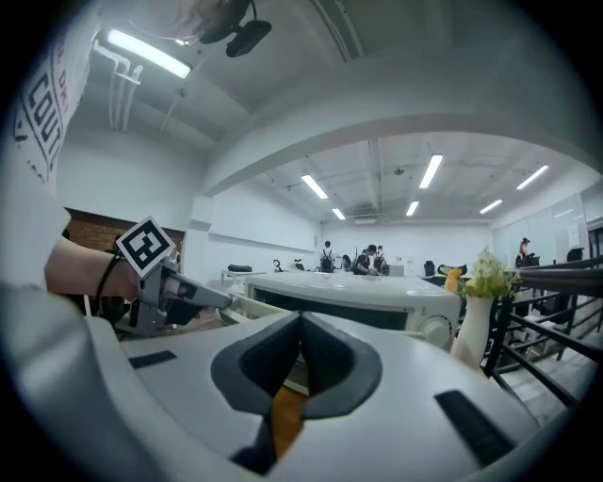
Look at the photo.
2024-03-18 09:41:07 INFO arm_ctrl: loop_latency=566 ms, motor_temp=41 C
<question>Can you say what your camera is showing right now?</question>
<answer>A fisheye view over a gripper shows a white appliance with a dial, a vase of flowers, a person's arm beside a device with a square marker, and people further back in a bright room.</answer>
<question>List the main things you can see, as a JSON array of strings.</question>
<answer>["gripper fingers", "white appliance with a dial", "vase with flowers", "square black-and-white marker", "person's arm", "people in the background", "ceiling lights", "black metal rack"]</answer>
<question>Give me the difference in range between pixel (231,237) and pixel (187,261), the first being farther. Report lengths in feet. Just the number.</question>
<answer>2.8</answer>
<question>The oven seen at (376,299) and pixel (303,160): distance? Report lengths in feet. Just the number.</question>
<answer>11.2</answer>
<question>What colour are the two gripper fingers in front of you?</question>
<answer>Black</answer>
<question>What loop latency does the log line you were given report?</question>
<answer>566 ms</answer>
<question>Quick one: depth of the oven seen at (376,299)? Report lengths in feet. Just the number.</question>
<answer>0.6</answer>
